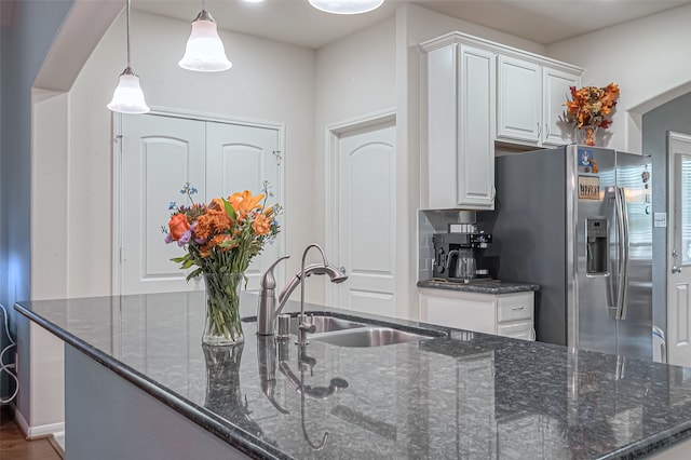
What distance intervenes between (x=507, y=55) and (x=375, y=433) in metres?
3.59

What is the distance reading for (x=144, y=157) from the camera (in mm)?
4137

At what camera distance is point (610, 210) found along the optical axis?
3.79m

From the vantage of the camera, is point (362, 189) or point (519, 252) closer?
point (519, 252)

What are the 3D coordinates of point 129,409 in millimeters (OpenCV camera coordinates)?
(-650, 540, 1800)

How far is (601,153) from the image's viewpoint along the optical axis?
375 centimetres

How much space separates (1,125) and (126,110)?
2.26m

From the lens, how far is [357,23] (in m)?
4.33

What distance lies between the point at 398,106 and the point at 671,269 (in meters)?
3.04

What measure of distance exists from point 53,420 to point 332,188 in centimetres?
253

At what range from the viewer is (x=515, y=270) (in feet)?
12.9

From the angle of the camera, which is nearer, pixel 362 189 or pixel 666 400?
pixel 666 400

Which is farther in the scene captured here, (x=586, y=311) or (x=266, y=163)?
(x=266, y=163)

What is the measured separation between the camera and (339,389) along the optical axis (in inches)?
48.9

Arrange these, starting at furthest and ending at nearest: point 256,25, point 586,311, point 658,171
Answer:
point 658,171
point 256,25
point 586,311

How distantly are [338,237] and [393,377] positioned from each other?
348cm

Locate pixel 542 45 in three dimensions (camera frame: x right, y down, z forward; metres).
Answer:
(1.59, -1.48, 4.83)

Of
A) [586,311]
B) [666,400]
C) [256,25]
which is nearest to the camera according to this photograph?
[666,400]

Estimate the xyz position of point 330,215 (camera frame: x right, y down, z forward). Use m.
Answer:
(-0.12, -0.12, 4.82)

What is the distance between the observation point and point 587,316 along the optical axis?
3648 mm

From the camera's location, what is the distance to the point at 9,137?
4355 millimetres

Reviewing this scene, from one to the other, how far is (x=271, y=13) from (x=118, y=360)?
317cm

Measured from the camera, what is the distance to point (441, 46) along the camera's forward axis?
388 centimetres
